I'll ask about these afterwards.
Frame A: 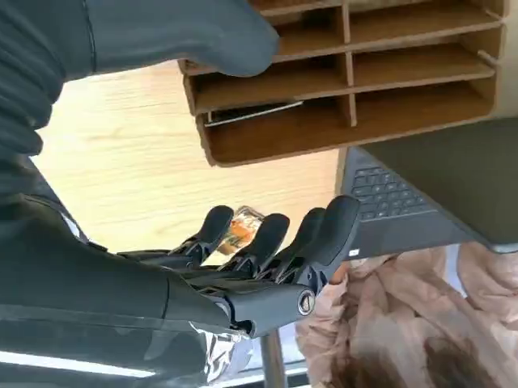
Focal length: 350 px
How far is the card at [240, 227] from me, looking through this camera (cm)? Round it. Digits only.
49
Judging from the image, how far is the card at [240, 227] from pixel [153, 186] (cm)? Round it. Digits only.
13
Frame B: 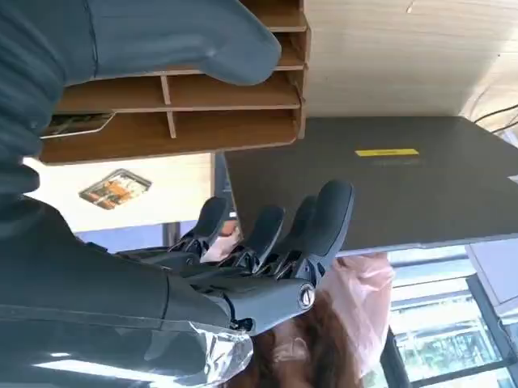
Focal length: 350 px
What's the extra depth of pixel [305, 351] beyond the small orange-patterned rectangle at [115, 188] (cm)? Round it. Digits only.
17
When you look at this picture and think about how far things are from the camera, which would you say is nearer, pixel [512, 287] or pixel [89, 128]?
pixel [89, 128]
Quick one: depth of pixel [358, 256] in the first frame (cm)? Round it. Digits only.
57
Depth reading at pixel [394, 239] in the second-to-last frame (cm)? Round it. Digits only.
55
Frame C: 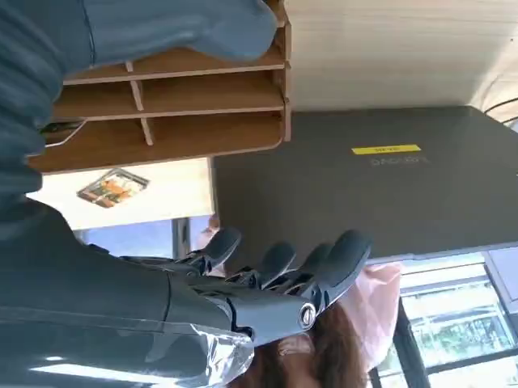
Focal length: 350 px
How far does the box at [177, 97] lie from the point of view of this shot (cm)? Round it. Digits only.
25
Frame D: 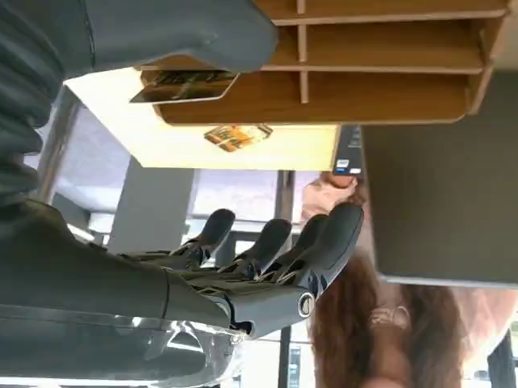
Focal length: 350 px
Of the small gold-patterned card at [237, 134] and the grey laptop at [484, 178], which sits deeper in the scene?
small gold-patterned card
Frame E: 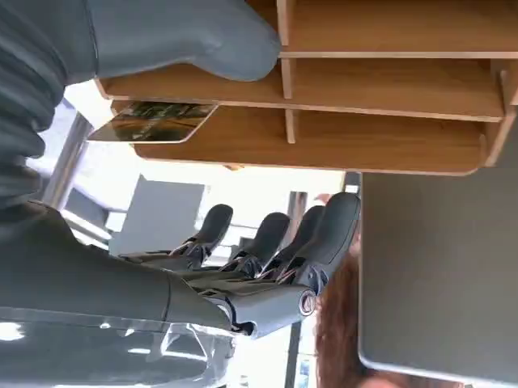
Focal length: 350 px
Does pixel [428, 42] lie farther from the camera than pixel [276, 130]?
no
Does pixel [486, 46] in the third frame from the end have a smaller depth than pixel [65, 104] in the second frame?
no
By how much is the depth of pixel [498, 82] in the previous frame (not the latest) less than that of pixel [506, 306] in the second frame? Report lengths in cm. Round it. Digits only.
24
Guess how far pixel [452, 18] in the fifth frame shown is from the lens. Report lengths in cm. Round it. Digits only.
14
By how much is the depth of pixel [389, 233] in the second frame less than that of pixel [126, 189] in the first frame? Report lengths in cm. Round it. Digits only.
17
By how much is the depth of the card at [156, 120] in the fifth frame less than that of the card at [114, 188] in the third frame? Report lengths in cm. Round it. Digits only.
34
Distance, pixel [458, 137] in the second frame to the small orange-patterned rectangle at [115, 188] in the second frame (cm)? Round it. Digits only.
47
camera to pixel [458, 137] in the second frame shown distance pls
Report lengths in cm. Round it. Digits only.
42
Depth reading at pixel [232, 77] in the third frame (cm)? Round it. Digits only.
27
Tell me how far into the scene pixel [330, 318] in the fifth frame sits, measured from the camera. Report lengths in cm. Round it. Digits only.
66
